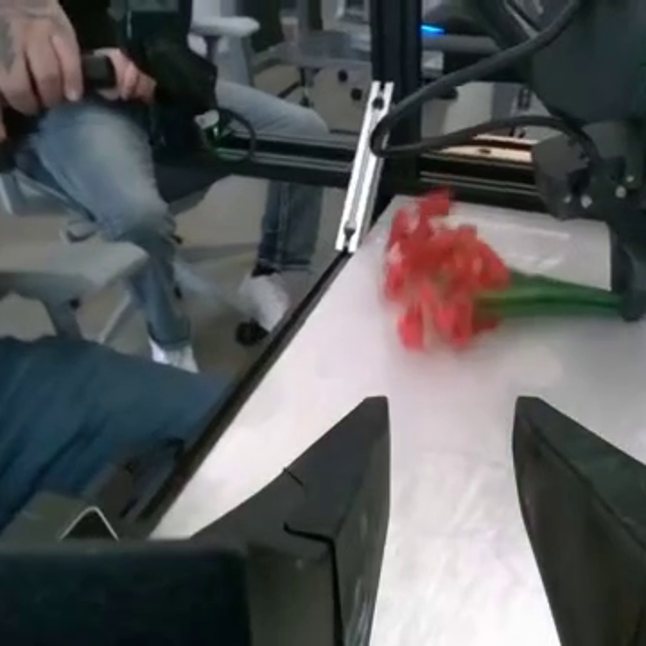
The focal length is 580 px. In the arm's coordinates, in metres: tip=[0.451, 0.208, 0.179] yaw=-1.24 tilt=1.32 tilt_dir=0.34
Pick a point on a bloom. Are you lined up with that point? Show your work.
Bloom: pixel (444, 284)
Spot straight below the gripper: below the picture
Gap right in the picture ≈ 0.014 m
Gap up in the picture ≈ 0.273 m
Picture right, in the arm's axes = (cos(yaw), sin(yaw)) = (cos(-1.24), sin(-1.24)) = (0.325, -0.946)
Picture up, in the arm's axes = (-sin(yaw), cos(yaw)) = (0.946, 0.325)
Move = gap right · picture right + gap up · picture up = 0.014 · (0.325, -0.946) + 0.273 · (0.946, 0.325) = (0.263, 0.075) m
Goal = tip + move = (0.451, 0.208) + (0.263, 0.075) = (0.714, 0.283) m
Length of the move = √(0.263² + 0.075²) = 0.273 m
Lined up (within 0.02 m)? 0.273 ≥ 0.02, so no
